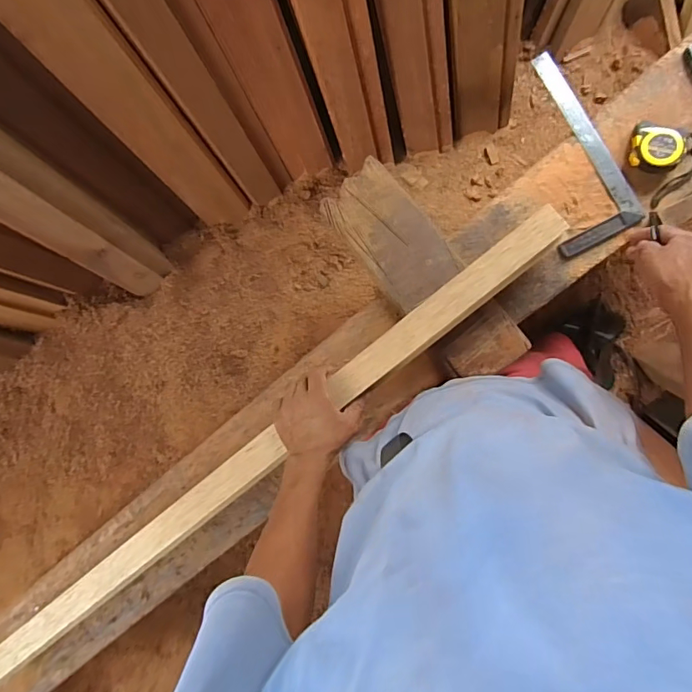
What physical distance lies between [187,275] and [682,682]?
40.05 inches

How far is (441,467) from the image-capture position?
15.31 inches

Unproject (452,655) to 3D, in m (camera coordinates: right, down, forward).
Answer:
(0.052, 0.148, 0.236)

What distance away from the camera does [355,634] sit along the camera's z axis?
27.5cm

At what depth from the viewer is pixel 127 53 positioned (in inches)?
24.17

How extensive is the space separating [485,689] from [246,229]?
3.148 feet

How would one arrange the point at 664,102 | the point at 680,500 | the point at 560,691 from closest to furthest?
the point at 560,691
the point at 680,500
the point at 664,102

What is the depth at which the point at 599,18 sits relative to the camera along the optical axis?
96.7 centimetres

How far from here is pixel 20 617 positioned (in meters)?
0.910

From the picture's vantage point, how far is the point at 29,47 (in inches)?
22.26

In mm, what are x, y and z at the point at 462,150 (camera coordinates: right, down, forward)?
(266, -445, 1009)

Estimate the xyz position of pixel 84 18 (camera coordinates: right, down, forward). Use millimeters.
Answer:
(-317, -400, 554)

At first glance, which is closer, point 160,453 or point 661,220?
point 661,220

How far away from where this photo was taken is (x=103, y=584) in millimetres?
767

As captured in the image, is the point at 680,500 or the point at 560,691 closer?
the point at 560,691

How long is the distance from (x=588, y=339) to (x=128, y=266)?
100.6 centimetres

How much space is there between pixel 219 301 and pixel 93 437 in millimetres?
363

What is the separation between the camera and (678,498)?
0.982 feet

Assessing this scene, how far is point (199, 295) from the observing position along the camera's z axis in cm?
102.6

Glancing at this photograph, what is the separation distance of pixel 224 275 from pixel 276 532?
2.099ft

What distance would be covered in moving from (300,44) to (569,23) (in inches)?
25.77

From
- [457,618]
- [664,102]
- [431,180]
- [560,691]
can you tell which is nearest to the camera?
[560,691]

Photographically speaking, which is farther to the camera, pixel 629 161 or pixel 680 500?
pixel 629 161
